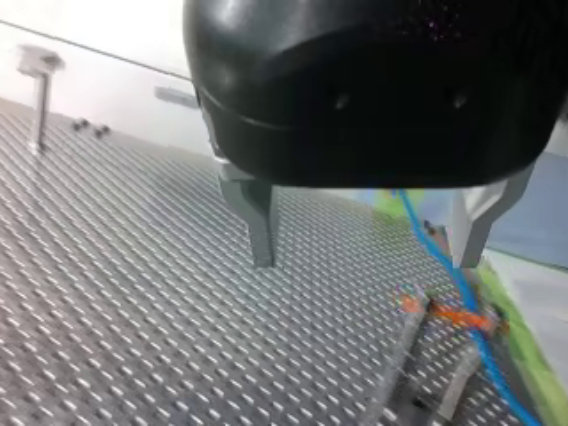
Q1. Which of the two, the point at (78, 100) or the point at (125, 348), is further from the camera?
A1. The point at (78, 100) is further away.

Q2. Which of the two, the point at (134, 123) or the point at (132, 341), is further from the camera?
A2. The point at (134, 123) is further away.

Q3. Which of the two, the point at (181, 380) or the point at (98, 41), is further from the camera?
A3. The point at (98, 41) is further away.

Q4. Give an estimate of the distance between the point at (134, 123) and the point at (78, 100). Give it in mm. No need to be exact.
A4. Straight line: 123 mm.

